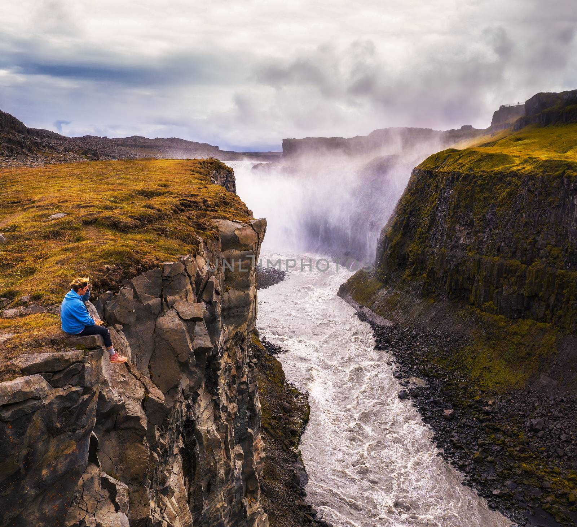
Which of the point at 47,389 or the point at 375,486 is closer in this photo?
the point at 47,389

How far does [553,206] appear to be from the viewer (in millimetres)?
55469

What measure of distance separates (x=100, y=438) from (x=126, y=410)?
1051 mm

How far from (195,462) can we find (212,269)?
958cm

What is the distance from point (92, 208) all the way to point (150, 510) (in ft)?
56.9

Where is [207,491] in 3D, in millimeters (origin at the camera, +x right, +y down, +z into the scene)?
(-3941, 11047, 20094)

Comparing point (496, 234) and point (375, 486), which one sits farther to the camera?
point (496, 234)

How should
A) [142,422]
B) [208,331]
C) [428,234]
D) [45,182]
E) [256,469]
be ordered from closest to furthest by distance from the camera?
[142,422] < [208,331] < [256,469] < [45,182] < [428,234]

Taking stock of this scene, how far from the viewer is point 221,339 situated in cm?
2162

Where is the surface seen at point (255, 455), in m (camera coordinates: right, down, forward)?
(-2.19, 12.87, 27.86)

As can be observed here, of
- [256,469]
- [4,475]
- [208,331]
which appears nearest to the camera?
[4,475]

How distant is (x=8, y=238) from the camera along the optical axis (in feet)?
67.2

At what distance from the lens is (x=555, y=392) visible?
4691cm

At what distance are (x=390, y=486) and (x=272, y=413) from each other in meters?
13.2

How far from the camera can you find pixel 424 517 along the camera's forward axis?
114ft

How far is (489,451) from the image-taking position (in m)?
41.5

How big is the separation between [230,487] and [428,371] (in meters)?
40.8

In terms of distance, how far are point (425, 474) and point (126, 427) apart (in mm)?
35424

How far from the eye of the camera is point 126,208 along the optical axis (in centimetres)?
2533

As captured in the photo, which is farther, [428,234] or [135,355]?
[428,234]

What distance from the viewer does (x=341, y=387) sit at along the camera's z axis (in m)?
54.2

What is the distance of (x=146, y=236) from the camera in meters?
20.8

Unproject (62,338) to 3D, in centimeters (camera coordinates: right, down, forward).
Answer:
(-651, 216, 1196)
